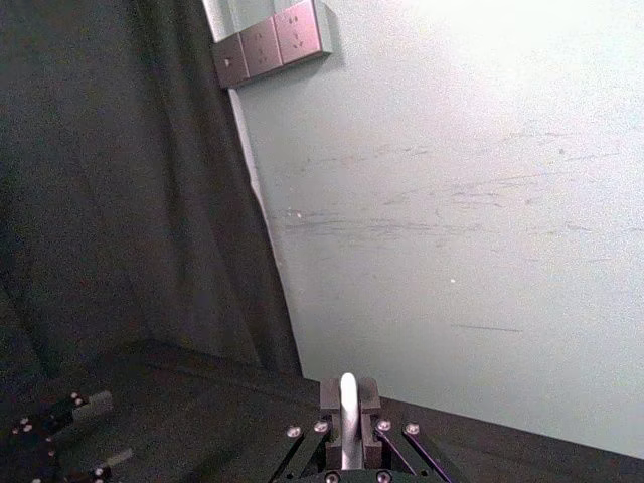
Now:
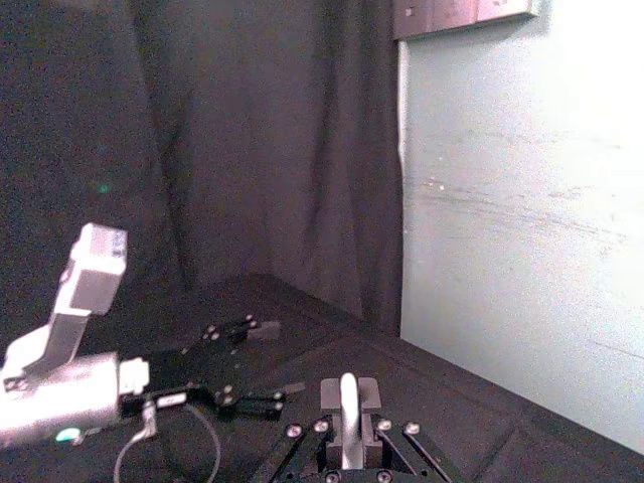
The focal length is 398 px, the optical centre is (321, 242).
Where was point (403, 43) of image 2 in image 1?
[232, 90]
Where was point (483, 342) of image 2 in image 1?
[372, 351]
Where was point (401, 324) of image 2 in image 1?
[299, 353]
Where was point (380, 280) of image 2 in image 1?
[266, 316]
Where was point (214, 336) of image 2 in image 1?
[27, 427]
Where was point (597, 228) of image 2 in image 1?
[429, 225]
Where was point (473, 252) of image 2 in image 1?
[340, 269]
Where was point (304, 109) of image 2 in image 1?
[145, 166]
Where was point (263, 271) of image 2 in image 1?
[139, 337]
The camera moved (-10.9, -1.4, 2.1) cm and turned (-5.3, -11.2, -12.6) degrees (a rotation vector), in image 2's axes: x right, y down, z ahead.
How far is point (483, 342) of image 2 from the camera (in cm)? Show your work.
In image 1: (372, 351)
Lens distortion: small
Without the rotation = (372, 351) rotated by (5.3, 11.2, 12.6) degrees = (429, 333)
Parallax in x = 429 - 483 = -54 px
Pixels from centre = 429 - 321 = 108 px
Depth = (focal length * move right - pixels from centre * move ahead) / parallax = (398 * (-10.9) - 108 * 2.1) / (-54) = (-4338.2 - 226.8) / (-54) = -4565 / (-54) = 84.5 cm
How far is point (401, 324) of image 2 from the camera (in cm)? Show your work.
In image 1: (299, 353)
Lens distortion: small
Without the rotation = (299, 353) rotated by (5.3, 11.2, 12.6) degrees = (357, 316)
Parallax in x = 357 - 401 = -44 px
Pixels from centre = 357 - 321 = 36 px
Depth = (focal length * move right - pixels from centre * move ahead) / parallax = (398 * (-10.9) - 36 * 2.1) / (-44) = (-4338.2 - 75.6) / (-44) = -4413.8 / (-44) = 100.3 cm
